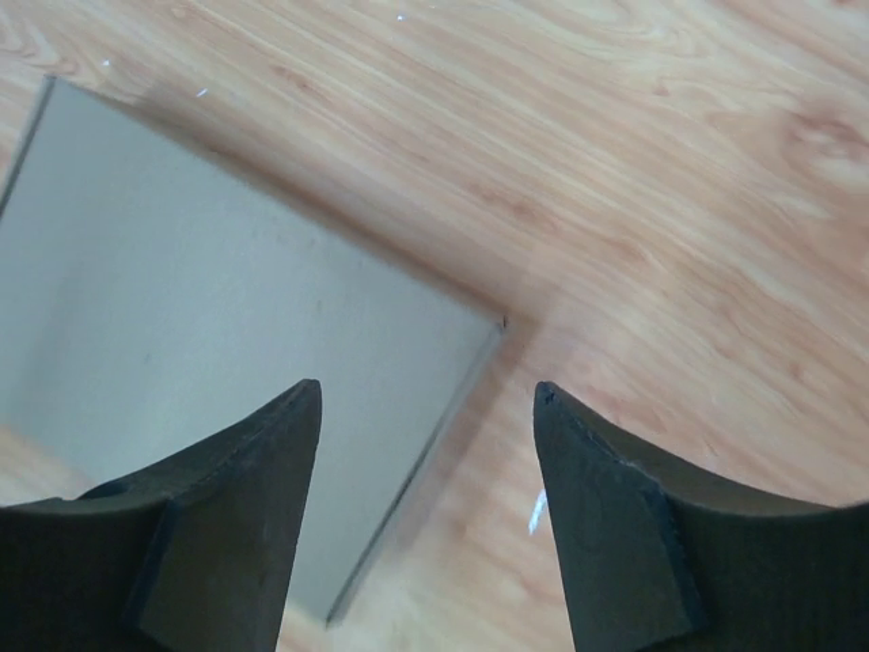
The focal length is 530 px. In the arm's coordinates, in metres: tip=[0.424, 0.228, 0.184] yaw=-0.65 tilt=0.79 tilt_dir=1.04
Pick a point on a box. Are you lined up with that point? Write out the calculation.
Box: at (170, 295)
Where the gripper would land if lowered straight down: (442, 346)
Offset right in the picture ≈ -0.139 m
Offset up in the picture ≈ 0.022 m
Picture right, in the arm's axes = (cos(yaw), sin(yaw)) = (cos(-0.65), sin(-0.65)) = (0.796, -0.605)
Picture up, in the arm's axes = (-sin(yaw), cos(yaw)) = (0.605, 0.796)
Move = offset right * picture right + offset up * picture up = -0.139 * (0.796, -0.605) + 0.022 * (0.605, 0.796) = (-0.097, 0.102) m
New position = tip + move = (0.424, 0.228) + (-0.097, 0.102) = (0.327, 0.330) m
Length of the move = sqrt((-0.097)^2 + 0.102^2) = 0.141 m
Lined up (within 0.02 m)? 0.141 >= 0.02, so no
